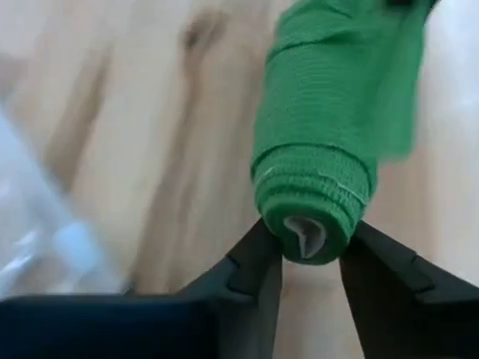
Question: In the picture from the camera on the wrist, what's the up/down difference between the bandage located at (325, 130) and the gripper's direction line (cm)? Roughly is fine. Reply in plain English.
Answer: In the wrist camera image, the vertical offset of the bandage located at (325, 130) from the gripper's pointing line is 4 cm up.

